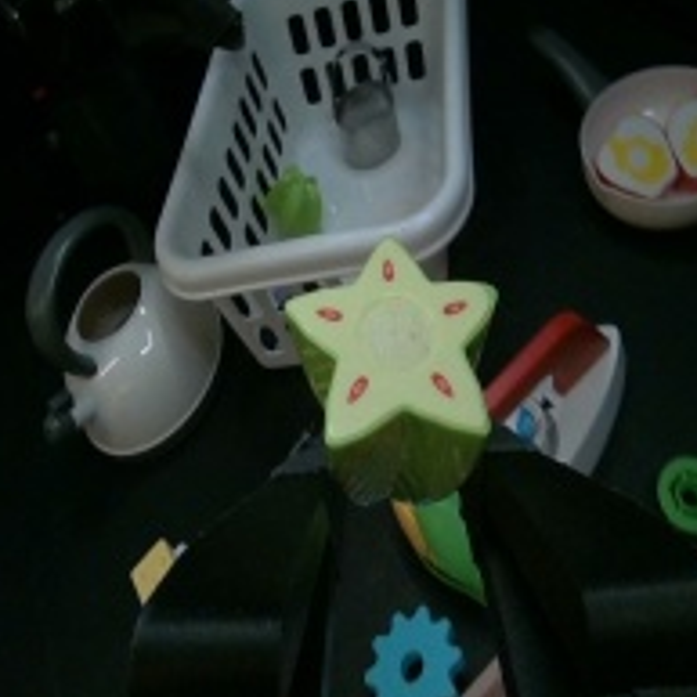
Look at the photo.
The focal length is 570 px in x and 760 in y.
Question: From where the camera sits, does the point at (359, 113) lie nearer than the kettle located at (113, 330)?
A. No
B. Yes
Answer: A. No

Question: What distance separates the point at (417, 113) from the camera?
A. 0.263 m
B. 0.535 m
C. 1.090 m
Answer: B. 0.535 m

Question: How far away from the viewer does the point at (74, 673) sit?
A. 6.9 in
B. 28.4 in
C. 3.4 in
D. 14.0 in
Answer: D. 14.0 in

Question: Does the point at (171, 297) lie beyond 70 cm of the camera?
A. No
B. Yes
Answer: A. No

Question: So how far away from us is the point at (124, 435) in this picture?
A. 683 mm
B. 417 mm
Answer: B. 417 mm

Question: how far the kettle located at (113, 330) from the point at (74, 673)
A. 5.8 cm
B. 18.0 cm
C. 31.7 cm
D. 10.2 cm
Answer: B. 18.0 cm

